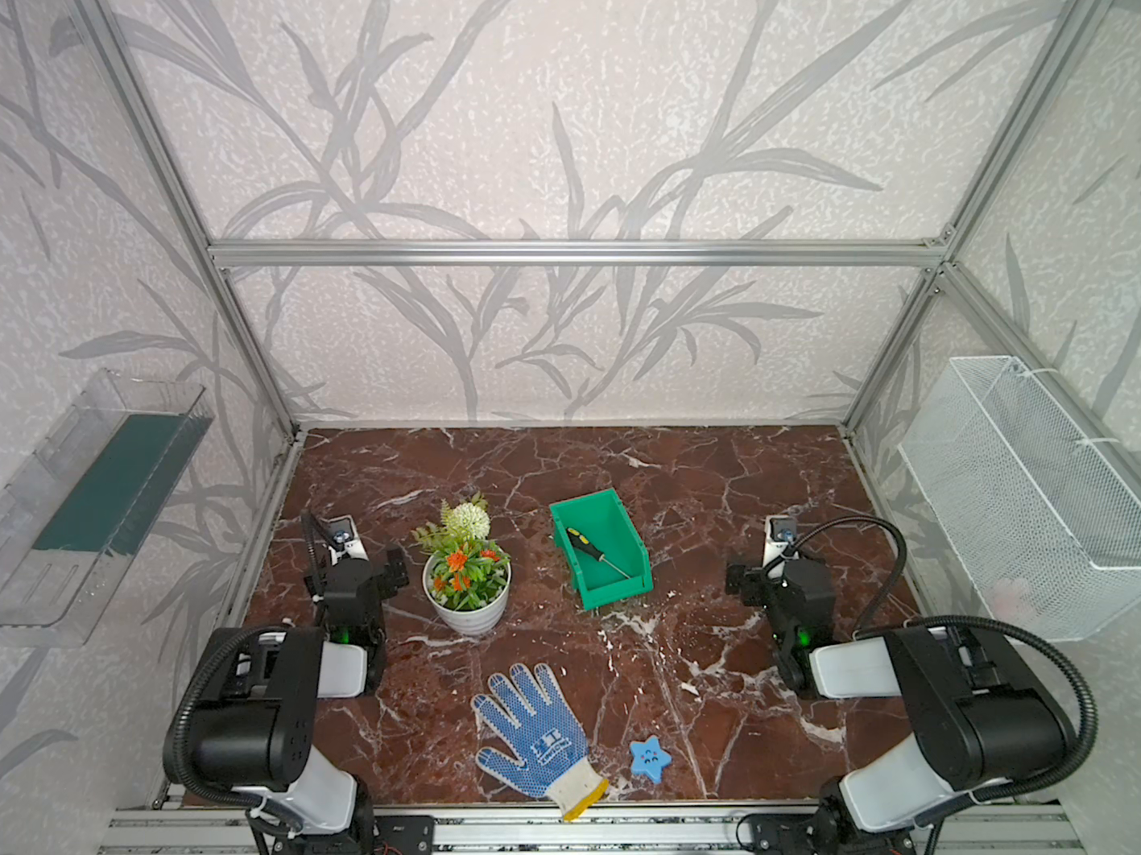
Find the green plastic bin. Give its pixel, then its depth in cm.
(599, 543), 105.3 cm
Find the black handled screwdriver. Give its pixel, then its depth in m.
(581, 541), 1.030 m
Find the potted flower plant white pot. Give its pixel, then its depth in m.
(465, 576), 0.824 m
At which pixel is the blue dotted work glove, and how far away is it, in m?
(552, 762), 0.818 m
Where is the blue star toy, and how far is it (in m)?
(650, 757), 0.811 m
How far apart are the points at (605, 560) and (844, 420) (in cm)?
65.4
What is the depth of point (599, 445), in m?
1.208
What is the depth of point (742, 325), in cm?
110.4
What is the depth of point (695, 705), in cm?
87.4
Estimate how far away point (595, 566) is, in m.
1.021
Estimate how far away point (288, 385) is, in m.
1.186
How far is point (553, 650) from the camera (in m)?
0.928
